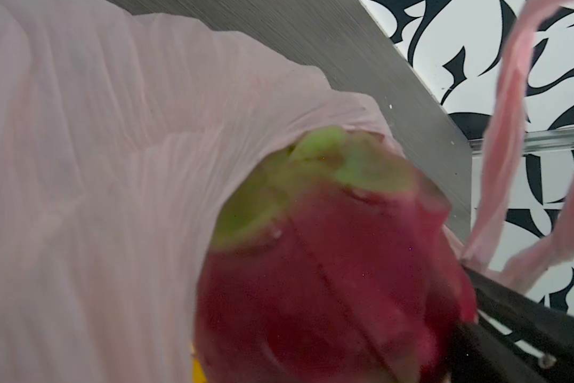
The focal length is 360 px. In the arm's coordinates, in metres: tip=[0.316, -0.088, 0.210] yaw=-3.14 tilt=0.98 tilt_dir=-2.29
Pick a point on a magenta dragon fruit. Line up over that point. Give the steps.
Magenta dragon fruit: pixel (324, 306)
Where the gripper would land: (270, 347)
Offset right in the image ≈ -0.003 m
Offset up in the image ≈ 0.012 m
Image right, in the arm's axes = (cos(yaw), sin(yaw)) = (cos(-3.14), sin(-3.14)) = (-1.000, -0.002)
Image up, in the arm's axes = (-sin(yaw), cos(yaw)) = (0.002, -1.000)
Move = offset right · image right + offset up · image up = -0.003 · (-1.000, -0.002) + 0.012 · (0.002, -1.000) = (0.003, -0.012) m
Target = tip + move = (0.316, -0.088) + (0.003, -0.012) = (0.319, -0.100) m
Length of the move = √(0.003² + (-0.012)²) = 0.012 m
Already lined up (within 0.02 m)? 0.012 < 0.02, so yes
